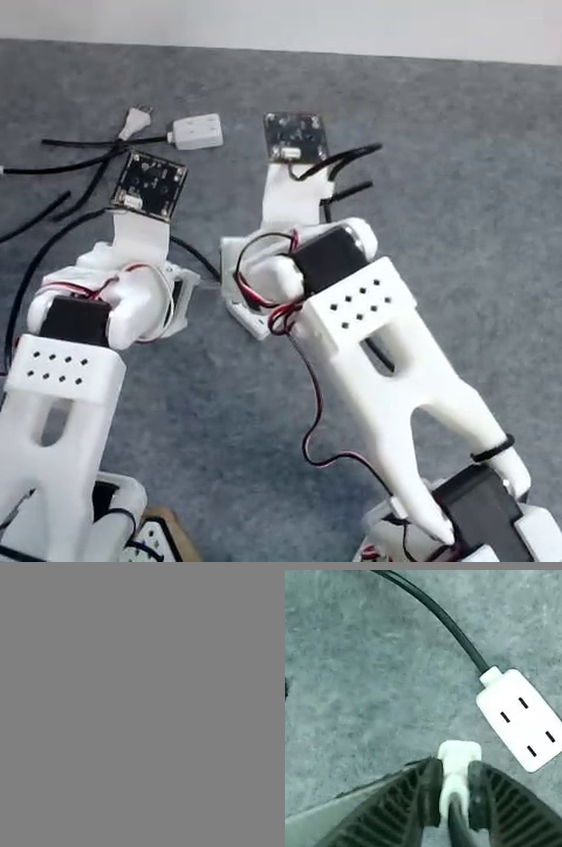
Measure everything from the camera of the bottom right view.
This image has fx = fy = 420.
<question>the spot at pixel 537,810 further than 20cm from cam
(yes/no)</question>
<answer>no</answer>
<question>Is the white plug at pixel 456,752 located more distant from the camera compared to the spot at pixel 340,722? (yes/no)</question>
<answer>no</answer>
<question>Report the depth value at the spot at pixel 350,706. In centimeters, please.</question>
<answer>about 26.3cm</answer>
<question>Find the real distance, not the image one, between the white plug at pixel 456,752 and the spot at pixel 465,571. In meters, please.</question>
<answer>about 0.134m</answer>
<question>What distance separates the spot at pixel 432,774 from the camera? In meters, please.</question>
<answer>about 0.122m</answer>
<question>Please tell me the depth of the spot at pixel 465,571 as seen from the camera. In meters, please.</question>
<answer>about 0.237m</answer>
